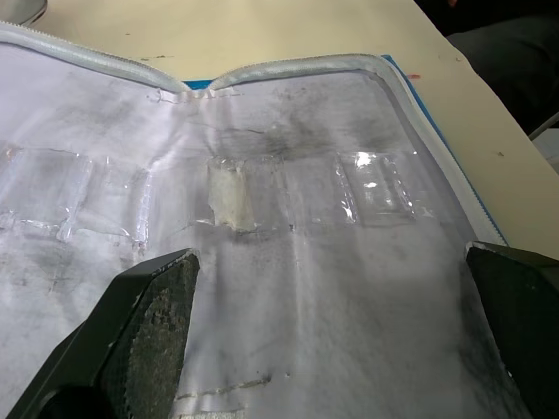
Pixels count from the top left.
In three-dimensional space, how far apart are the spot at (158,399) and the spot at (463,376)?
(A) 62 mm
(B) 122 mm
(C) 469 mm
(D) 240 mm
A
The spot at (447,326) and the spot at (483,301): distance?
11 mm.
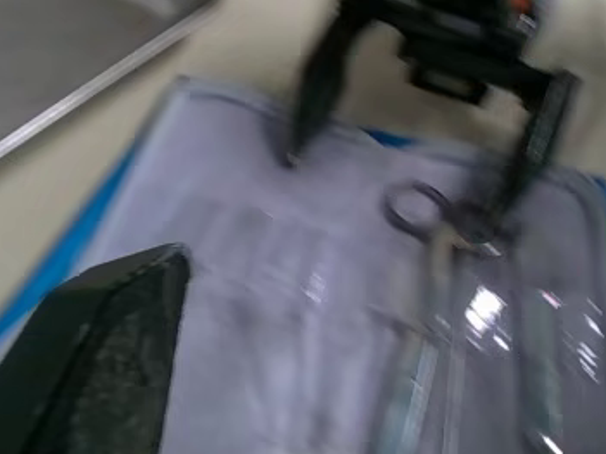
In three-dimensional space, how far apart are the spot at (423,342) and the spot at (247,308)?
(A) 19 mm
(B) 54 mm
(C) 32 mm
B
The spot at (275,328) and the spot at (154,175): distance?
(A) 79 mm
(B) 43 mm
A
